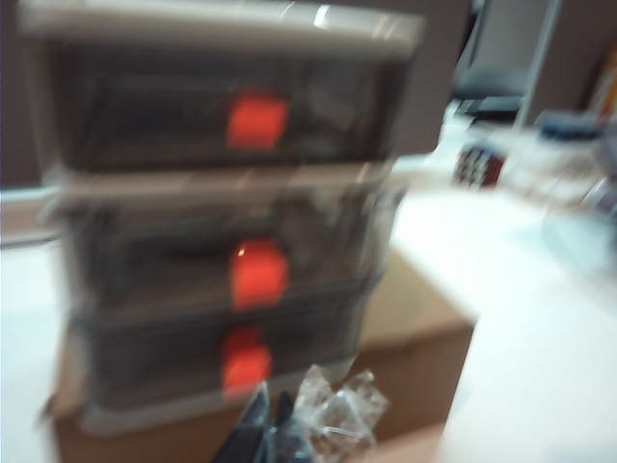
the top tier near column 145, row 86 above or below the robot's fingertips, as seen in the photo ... above
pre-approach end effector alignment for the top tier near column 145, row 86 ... 4.5 centimeters to the left; 5.3 centimeters up
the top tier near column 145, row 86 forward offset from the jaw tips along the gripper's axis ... 7.7 centimeters
